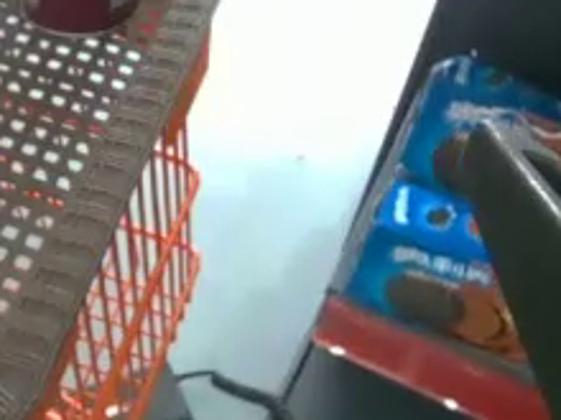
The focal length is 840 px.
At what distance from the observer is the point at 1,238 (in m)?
0.350

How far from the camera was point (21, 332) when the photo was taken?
243 millimetres

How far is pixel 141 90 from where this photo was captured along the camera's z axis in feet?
1.010

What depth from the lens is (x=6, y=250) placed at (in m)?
0.347
